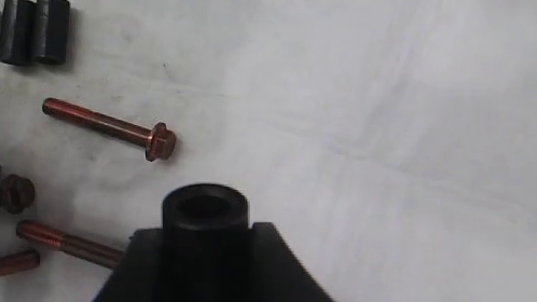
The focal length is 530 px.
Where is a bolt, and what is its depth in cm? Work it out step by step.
Pixel: (110, 128)
Opposite edges: (57, 119), (174, 146)
Apparent span = √((174 − 57)² + (146 − 119)²) = 120 px
Real span ≈ 6.6 cm
Distance = focal length × real span / apparent span = 530 × 6.6 / 120 = 29.1 cm
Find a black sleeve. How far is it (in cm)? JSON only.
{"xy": [205, 283], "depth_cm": 10.3}
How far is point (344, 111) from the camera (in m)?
0.264
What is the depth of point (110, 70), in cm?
28.7
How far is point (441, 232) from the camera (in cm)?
25.2
